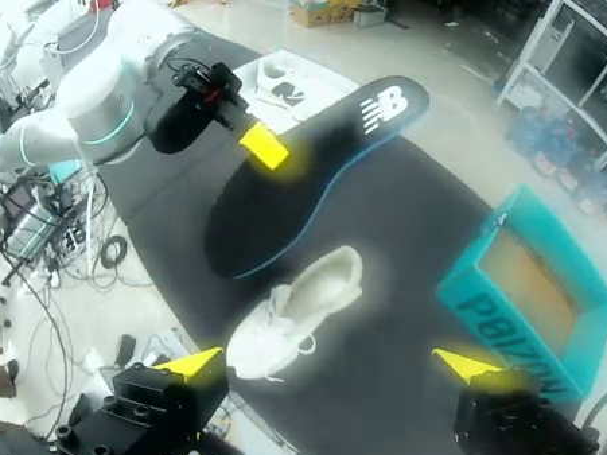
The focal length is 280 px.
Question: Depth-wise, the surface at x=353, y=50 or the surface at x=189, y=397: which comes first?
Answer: surface at x=189, y=397

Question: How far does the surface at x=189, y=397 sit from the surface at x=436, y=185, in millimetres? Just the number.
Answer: 697

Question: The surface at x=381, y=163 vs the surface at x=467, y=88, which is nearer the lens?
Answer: surface at x=381, y=163

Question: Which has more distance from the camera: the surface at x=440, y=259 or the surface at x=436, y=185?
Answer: surface at x=436, y=185

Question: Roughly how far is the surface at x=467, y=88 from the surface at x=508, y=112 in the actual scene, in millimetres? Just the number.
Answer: 474

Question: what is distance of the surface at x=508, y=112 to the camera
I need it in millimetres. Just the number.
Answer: 2103

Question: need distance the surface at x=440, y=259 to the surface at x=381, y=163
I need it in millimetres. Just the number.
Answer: 273

